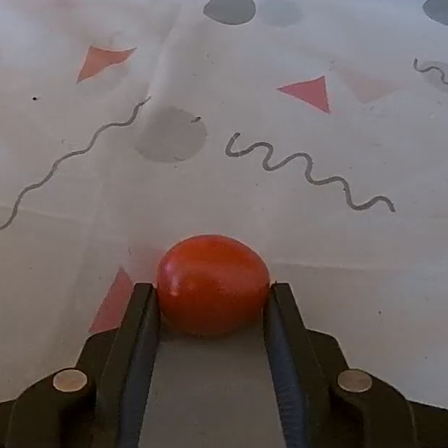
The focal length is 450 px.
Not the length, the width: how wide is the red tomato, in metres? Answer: Approximately 0.03 m.
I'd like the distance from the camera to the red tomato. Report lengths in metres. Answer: Approximately 0.11 m.
